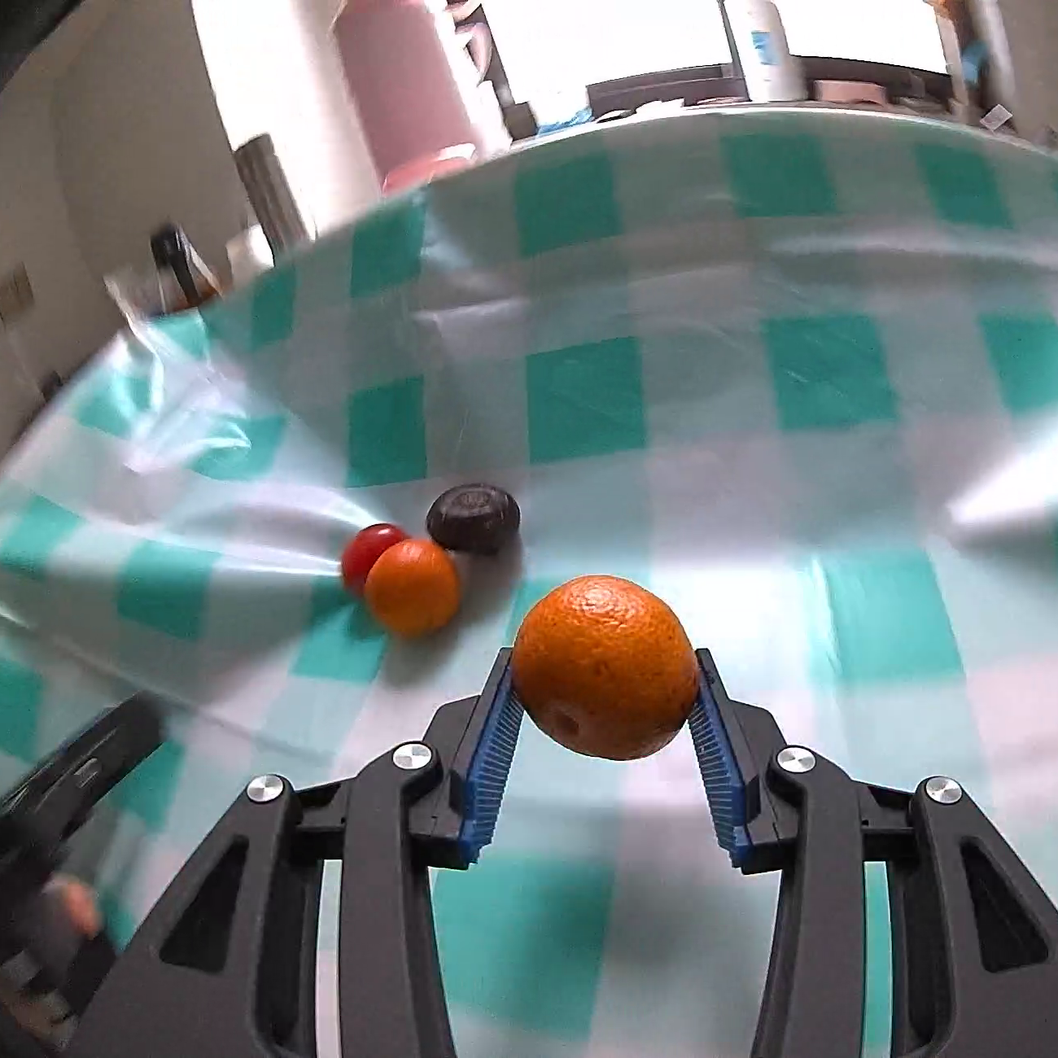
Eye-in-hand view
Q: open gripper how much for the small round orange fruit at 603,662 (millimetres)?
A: 42 mm
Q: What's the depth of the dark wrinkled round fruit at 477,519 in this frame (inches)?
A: 8.1 in
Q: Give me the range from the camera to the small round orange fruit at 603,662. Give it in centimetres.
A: 10.0 cm
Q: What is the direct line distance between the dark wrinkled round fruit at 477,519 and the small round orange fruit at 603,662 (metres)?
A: 0.124 m
